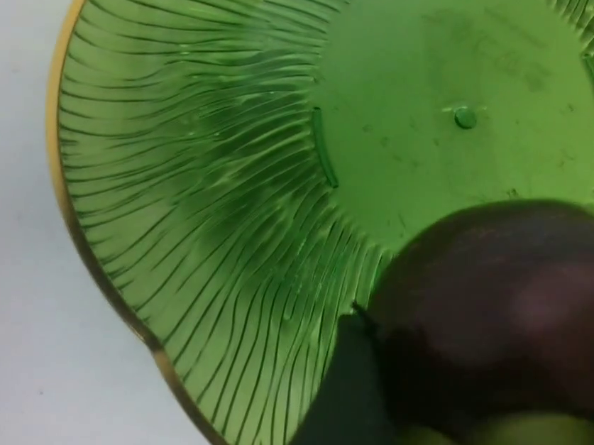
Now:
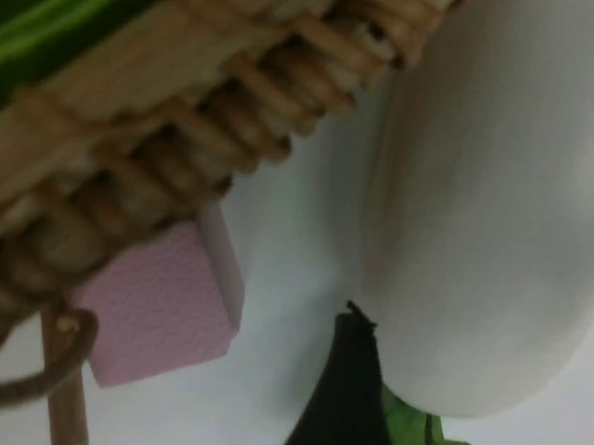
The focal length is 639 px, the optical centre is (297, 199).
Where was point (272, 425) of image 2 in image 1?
out of view
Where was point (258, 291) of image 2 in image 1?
out of view
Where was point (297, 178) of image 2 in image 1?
out of view
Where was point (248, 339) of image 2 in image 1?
out of view
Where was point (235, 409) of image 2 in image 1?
out of view
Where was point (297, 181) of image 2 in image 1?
out of view
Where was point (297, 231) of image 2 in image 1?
out of view
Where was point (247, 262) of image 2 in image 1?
out of view
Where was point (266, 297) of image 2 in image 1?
out of view
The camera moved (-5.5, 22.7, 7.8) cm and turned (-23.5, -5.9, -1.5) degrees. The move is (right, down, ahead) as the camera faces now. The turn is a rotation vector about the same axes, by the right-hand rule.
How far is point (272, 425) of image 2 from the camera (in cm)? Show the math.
In image 1: out of view, so can't triangulate
Estimated depth ≈ 20.2 cm
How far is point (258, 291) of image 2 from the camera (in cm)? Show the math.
In image 1: out of view, so can't triangulate
Estimated depth ≈ 19.1 cm
